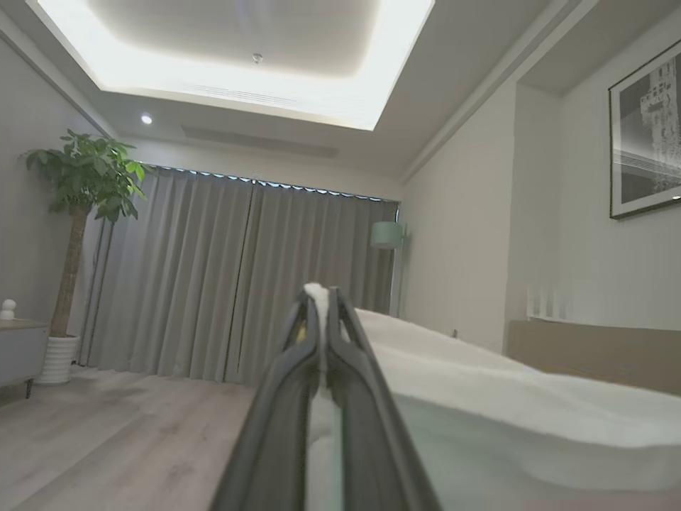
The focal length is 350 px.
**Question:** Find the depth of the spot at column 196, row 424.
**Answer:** In camera coordinates, the spot at column 196, row 424 has a depth of 2.06 m.

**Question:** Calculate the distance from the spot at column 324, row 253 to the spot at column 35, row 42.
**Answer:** The real-world distance between the spot at column 324, row 253 and the spot at column 35, row 42 is approximately 2.75 m.

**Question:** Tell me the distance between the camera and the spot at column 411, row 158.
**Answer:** Along the camera's viewing axis, the spot at column 411, row 158 is 3.41 m out.

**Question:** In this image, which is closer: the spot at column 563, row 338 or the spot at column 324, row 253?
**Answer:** Comparing how far the spot at column 563, row 338 and the spot at column 324, row 253 are from the camera, the nearer is the spot at column 563, row 338.

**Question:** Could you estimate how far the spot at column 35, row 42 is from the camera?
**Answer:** The spot at column 35, row 42 has a depth from the camera of 2.15 m.

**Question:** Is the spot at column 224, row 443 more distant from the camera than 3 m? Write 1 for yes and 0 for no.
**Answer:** 0

